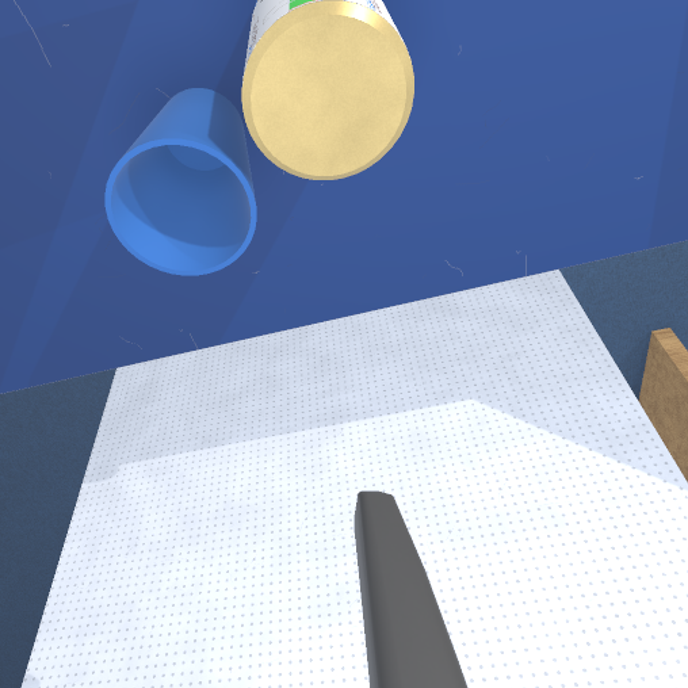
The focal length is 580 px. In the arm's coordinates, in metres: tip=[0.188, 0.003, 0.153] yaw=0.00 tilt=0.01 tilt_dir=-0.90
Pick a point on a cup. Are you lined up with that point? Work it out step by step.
Cup: at (186, 187)
Going straight down, the gripper lands at: (216, 147)
Offset right in the image ≈ -0.028 m
Offset up in the image ≈ -0.052 m
Image right, in the arm's axes = (cos(yaw), sin(yaw)) = (cos(0.00), sin(0.00)) = (1.000, 0.000)
Image up, in the arm's axes = (-sin(yaw), cos(yaw)) = (0.000, 1.000)
Move = offset right × image right + offset up × image up = -0.028 × (1.000, 0.000) + (-0.052) × (0.000, 1.000) = (-0.028, -0.052) m
Goal = tip + move = (0.188, 0.003) + (-0.028, -0.052) = (0.160, -0.049) m
Length of the move = √((-0.028)² + (-0.052)²) = 0.059 m
Lined up (within 0.02 m)? 0.059 ≥ 0.02, so no
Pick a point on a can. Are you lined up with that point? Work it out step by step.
Can: at (325, 86)
Going straight down, the gripper lands at: (216, 147)
Offset right in the image ≈ 0.050 m
Offset up in the image ≈ 0.035 m
Image right, in the arm's axes = (cos(yaw), sin(yaw)) = (cos(0.00), sin(0.00)) = (1.000, 0.000)
Image up, in the arm's axes = (-sin(yaw), cos(yaw)) = (0.000, 1.000)
Move = offset right × image right + offset up × image up = 0.050 × (1.000, 0.000) + 0.035 × (0.000, 1.000) = (0.050, 0.035) m
Goal = tip + move = (0.188, 0.003) + (0.050, 0.035) = (0.238, 0.038) m
Length of the move = √(0.050² + 0.035²) = 0.061 m
Lined up (within 0.02 m)? 0.061 ≥ 0.02, so no
